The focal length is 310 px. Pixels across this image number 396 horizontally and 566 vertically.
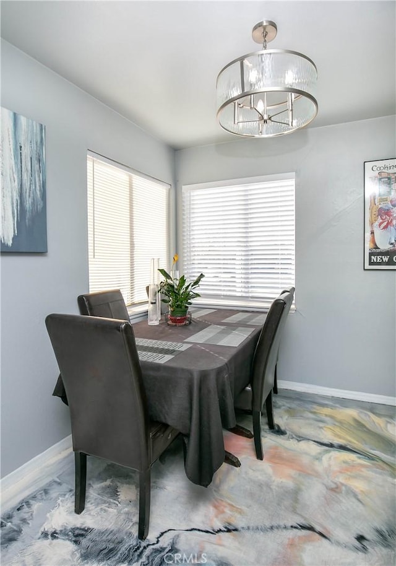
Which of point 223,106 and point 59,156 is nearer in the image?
point 223,106

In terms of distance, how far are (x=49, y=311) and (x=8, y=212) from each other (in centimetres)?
68

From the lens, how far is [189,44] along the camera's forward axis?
181cm

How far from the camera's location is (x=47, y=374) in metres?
2.08

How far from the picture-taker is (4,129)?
1710 millimetres

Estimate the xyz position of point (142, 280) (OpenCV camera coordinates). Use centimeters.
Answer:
(-57, -2, 319)

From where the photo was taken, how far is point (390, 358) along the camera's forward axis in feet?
9.30

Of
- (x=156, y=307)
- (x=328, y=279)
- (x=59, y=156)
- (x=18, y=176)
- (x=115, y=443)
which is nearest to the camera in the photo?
(x=115, y=443)

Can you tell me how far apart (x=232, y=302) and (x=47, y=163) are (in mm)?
2249

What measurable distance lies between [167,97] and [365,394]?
10.3ft

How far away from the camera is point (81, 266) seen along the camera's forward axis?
234 centimetres

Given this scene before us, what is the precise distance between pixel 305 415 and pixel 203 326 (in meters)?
1.20

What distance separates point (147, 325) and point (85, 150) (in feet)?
4.67

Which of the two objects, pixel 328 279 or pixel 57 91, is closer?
pixel 57 91

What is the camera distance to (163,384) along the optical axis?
1.50m

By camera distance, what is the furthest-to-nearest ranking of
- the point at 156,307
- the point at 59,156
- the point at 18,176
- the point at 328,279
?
the point at 328,279
the point at 156,307
the point at 59,156
the point at 18,176

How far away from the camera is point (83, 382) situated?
54.8 inches

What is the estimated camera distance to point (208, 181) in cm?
351

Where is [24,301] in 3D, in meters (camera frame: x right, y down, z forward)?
(-1.07, 0.11, 1.91)

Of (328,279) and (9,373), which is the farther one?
(328,279)

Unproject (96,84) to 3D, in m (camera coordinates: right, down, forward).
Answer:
(-0.73, -1.42, 2.22)

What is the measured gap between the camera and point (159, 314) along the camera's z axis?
2.65 meters

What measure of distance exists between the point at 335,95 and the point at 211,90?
3.18ft
